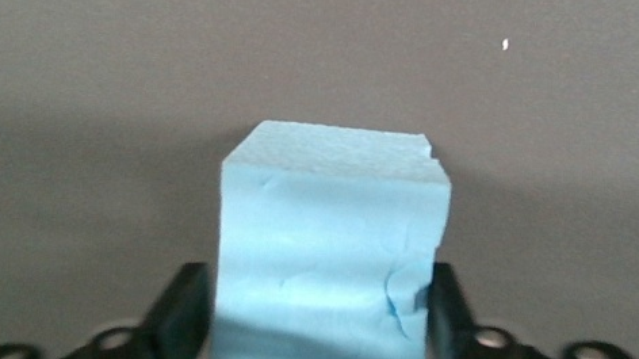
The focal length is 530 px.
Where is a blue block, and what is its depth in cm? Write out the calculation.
Location: (335, 213)
Edges: (220, 250), (431, 273)
Size in pixels = √((431 - 220)² + (273 - 250)²) = 212 px
Physical size ≈ 5.5 cm
Depth = focal length · physical size / size in pixels = 530 · 5.5 / 212 = 13.8 cm
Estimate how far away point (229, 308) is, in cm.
13.7
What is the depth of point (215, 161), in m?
0.189
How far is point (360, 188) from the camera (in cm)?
13.4
